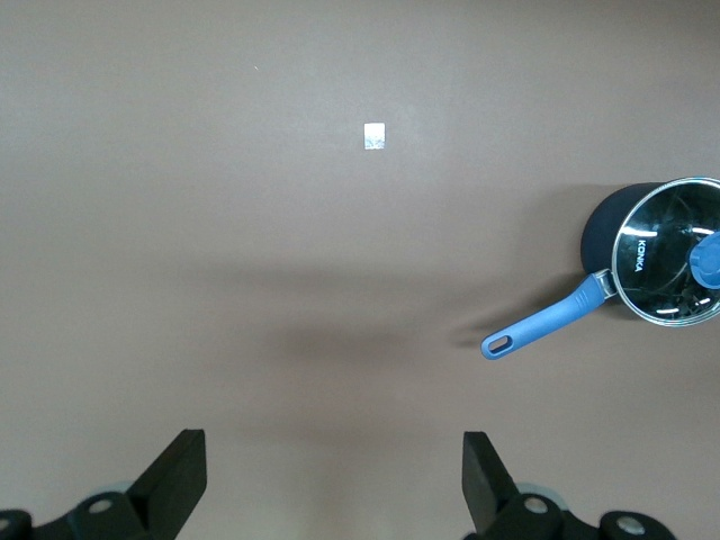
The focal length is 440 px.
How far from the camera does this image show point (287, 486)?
625mm

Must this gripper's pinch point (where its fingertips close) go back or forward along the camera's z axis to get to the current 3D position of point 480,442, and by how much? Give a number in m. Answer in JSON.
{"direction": "back", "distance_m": 0.028}

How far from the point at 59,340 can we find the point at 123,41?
390 millimetres

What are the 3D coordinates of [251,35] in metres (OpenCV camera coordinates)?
(-0.133, -0.284, 0.514)

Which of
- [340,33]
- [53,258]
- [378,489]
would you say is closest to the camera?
[340,33]

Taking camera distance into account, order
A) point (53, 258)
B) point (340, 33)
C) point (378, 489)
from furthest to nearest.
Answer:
point (378, 489), point (53, 258), point (340, 33)

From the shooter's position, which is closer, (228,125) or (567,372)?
(228,125)

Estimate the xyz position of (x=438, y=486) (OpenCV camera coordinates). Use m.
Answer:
(0.108, 0.307, 0.630)

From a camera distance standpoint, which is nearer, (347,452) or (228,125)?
(228,125)

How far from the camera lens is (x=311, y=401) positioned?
60.1cm

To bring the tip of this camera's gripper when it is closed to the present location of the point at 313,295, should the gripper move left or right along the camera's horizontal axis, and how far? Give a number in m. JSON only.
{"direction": "left", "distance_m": 0.056}

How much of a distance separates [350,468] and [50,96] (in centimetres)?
61.8

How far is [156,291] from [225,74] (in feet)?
0.939

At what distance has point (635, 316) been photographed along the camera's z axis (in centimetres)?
58.9

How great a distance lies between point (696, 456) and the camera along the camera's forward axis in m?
0.630

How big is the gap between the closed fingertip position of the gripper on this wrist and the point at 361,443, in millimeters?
484

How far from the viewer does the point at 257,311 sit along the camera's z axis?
0.575m

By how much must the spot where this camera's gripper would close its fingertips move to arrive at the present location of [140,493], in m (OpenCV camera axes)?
(-0.049, -0.005, -0.050)

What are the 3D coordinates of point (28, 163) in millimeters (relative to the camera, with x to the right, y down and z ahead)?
(-414, -138, 535)

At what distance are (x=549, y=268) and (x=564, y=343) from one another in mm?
109

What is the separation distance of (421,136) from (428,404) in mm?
358

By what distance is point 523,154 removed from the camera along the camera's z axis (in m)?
0.547

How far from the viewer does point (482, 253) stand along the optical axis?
569 millimetres

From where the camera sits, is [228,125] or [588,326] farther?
[588,326]

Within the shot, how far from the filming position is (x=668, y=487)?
638mm

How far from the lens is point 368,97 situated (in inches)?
20.85

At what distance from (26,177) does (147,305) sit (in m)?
0.214
